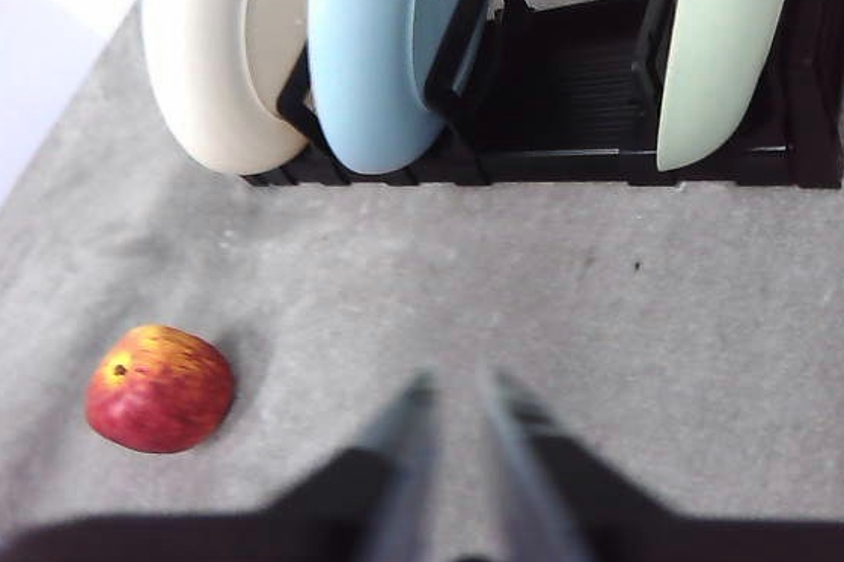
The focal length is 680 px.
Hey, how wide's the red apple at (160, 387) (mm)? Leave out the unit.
77
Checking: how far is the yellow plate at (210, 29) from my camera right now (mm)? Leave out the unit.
345
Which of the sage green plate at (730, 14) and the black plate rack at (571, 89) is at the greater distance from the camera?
black plate rack
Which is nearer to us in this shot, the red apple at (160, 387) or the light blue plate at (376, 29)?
light blue plate
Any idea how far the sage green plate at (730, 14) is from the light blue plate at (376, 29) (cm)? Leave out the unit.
13.9
